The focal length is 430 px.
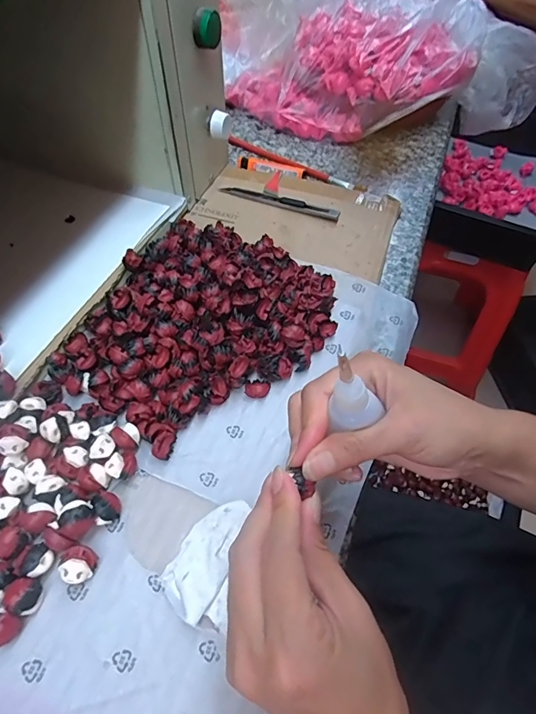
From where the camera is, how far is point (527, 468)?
0.810ft

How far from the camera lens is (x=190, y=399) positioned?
0.309 m

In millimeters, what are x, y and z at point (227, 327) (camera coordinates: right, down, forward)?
(-31, -23, 331)

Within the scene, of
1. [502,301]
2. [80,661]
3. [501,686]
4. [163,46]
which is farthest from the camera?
[502,301]

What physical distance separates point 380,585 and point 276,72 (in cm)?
62.5

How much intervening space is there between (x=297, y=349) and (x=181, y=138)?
0.231 m

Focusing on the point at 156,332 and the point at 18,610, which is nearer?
the point at 18,610

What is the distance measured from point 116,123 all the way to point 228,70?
0.276m

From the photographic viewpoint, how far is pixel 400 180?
1.679 feet

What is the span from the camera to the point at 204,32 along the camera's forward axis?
0.361m

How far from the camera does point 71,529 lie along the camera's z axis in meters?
0.250

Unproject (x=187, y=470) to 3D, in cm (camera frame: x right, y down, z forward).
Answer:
(-5.5, 7.7, 29.1)

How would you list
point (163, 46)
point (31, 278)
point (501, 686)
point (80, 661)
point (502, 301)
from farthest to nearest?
point (502, 301)
point (31, 278)
point (163, 46)
point (501, 686)
point (80, 661)

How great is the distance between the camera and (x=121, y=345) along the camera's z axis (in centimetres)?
32.5

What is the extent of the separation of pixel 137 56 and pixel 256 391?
0.283 metres

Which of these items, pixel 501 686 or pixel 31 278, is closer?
pixel 501 686

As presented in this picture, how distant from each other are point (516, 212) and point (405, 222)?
543mm

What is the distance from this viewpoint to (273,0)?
58.9 centimetres

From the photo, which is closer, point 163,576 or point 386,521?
point 163,576

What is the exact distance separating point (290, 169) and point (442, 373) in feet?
2.532

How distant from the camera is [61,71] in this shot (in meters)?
0.367

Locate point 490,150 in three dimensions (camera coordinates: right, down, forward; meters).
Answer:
(0.508, -0.473, 0.978)

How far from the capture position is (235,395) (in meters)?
0.327
